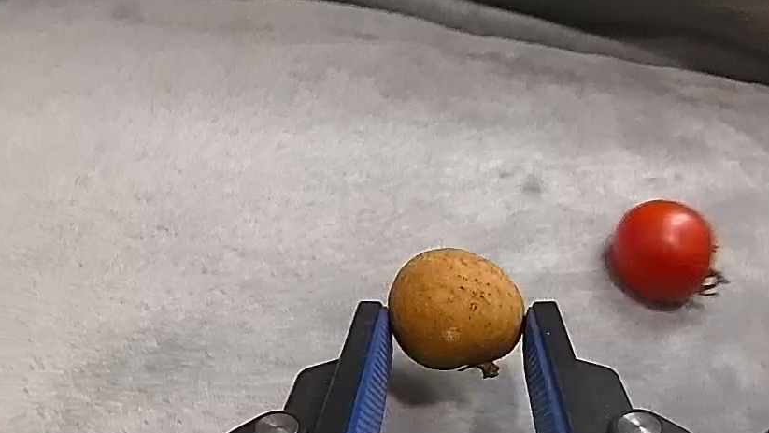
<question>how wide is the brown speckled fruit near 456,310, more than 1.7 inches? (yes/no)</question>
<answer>No</answer>
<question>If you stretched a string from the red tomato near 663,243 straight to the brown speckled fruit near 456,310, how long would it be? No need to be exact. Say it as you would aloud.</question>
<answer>Three inches</answer>
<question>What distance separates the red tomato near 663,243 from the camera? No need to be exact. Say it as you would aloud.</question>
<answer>Six inches</answer>
